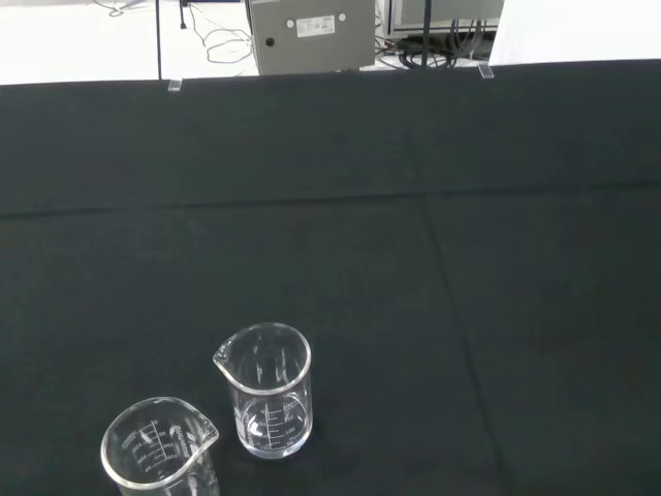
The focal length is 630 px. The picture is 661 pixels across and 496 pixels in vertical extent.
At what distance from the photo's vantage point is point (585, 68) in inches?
40.81

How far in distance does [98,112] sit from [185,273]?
0.385 m

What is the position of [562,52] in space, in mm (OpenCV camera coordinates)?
(550, -474, 1531)

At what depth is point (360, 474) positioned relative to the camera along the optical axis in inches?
20.06

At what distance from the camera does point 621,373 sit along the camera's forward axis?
58.4 centimetres

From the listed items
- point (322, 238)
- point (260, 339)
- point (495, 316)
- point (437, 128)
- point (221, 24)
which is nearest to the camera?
point (260, 339)

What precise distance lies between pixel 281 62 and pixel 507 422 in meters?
1.602

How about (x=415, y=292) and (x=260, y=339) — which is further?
(x=415, y=292)

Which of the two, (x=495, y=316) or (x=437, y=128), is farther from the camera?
(x=437, y=128)

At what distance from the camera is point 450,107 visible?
3.095 ft

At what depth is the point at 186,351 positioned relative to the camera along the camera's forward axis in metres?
0.602

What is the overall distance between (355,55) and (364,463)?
1.659 meters

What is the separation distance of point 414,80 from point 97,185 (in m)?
0.512

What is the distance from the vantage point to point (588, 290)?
66.3cm

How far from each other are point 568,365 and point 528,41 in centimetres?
131.0

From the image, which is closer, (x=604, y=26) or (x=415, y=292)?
(x=415, y=292)

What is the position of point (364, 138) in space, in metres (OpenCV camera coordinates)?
(0.043, -0.154, 0.881)

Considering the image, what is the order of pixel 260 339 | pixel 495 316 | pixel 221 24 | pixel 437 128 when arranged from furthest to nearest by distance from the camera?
1. pixel 221 24
2. pixel 437 128
3. pixel 495 316
4. pixel 260 339

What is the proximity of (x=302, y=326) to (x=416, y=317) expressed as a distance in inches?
4.55

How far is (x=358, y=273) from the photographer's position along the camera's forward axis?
682mm

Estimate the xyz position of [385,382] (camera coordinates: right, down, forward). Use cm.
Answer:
(4.8, 12.2, 57.6)

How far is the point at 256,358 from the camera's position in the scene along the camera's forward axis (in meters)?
0.514

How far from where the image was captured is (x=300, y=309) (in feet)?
2.107
